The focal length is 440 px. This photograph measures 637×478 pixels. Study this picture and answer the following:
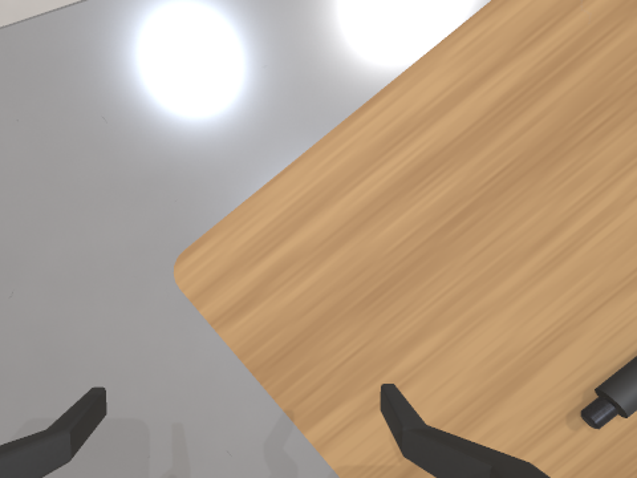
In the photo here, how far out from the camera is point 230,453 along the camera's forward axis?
0.683 ft

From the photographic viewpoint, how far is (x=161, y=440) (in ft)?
0.667

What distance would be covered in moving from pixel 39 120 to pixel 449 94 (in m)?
0.184

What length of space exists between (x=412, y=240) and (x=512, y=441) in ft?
0.364

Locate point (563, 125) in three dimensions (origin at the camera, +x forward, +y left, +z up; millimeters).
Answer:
(216, -113, 53)

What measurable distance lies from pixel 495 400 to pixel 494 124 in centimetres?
13.1

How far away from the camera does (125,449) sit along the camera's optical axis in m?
0.201

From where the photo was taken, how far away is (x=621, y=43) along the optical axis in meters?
0.217

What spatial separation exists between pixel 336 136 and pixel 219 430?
14.8 centimetres

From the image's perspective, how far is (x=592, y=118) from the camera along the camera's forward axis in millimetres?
218

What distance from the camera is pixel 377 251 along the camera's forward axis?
209mm

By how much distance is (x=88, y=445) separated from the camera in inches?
7.84

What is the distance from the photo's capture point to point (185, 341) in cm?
20.1

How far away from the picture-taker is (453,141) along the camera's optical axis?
0.210m

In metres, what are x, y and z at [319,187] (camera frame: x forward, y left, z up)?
(0.204, 0.000, 0.023)

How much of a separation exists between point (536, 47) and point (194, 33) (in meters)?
0.155

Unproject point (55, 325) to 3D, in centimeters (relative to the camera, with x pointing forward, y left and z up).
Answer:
(19.3, 12.0, -4.0)
